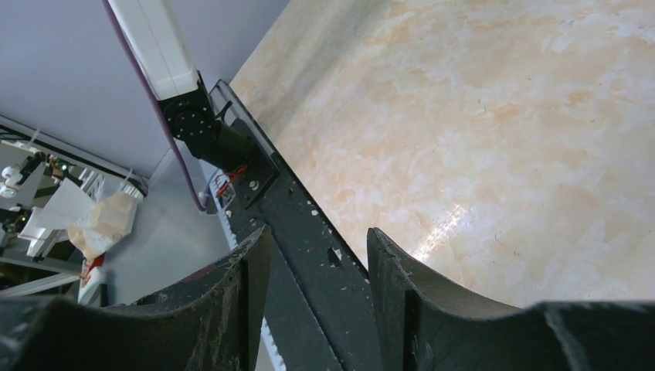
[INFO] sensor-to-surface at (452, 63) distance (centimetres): 33
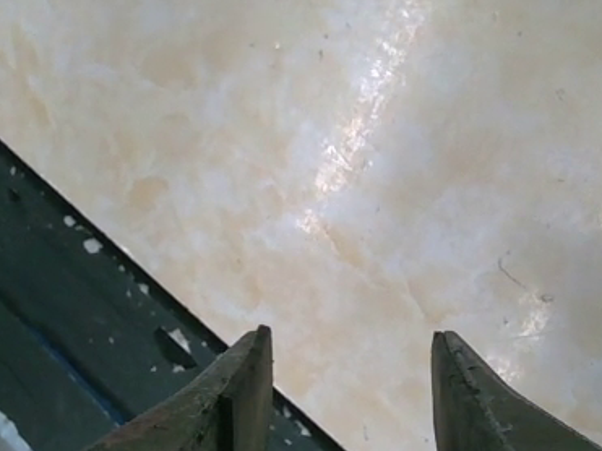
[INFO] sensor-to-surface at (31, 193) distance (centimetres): 35
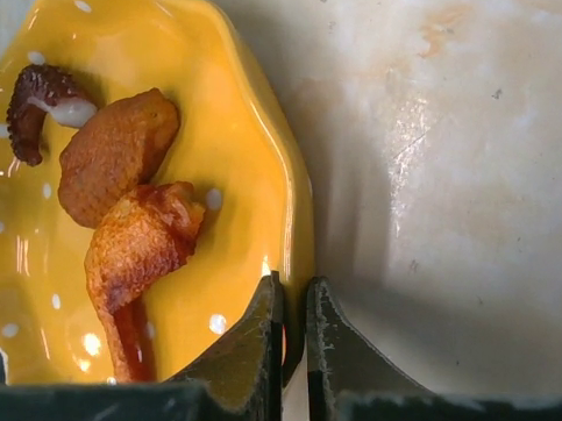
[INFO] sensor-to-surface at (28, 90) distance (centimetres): 21
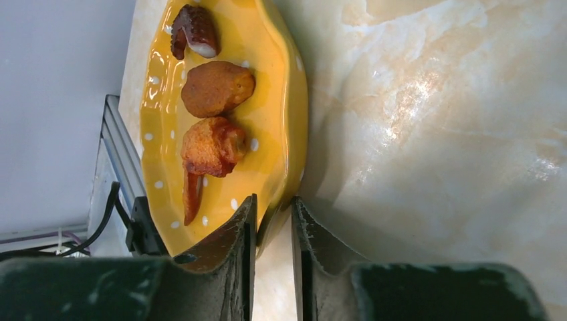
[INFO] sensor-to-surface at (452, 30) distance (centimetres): 10
